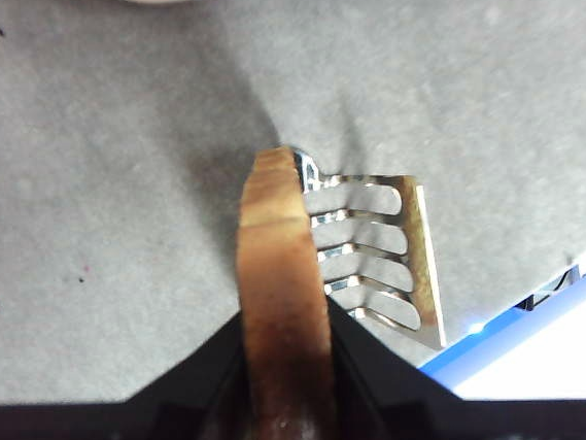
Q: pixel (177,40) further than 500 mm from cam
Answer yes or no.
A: no
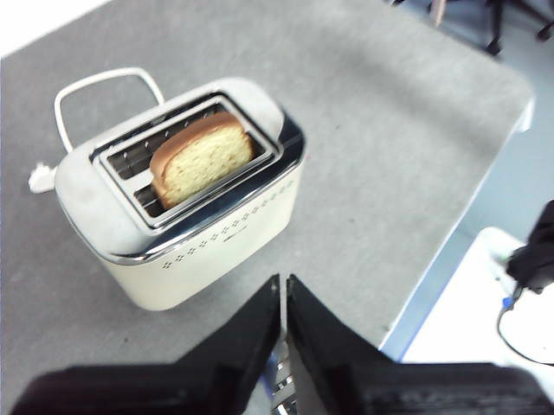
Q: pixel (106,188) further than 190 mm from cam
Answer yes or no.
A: yes
